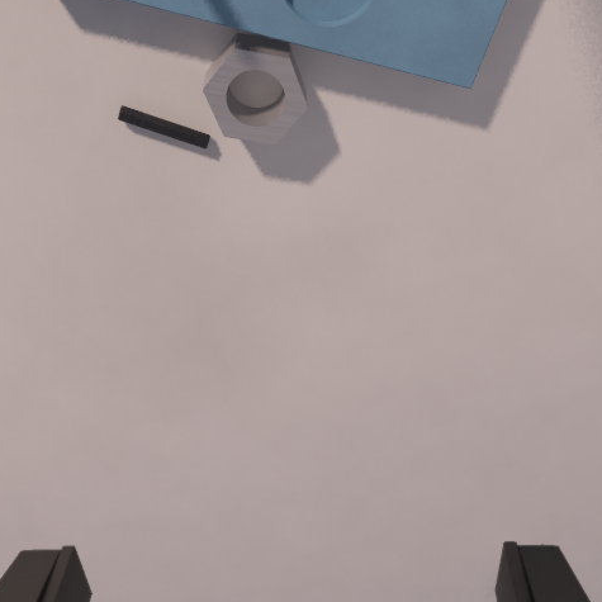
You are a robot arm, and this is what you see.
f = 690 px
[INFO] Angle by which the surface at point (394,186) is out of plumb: 90°
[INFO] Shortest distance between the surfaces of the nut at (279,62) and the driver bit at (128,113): 10 millimetres
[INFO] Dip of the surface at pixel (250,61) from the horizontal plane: 0°
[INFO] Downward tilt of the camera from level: 52°
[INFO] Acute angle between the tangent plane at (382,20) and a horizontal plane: 0°
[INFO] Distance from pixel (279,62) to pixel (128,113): 73 millimetres
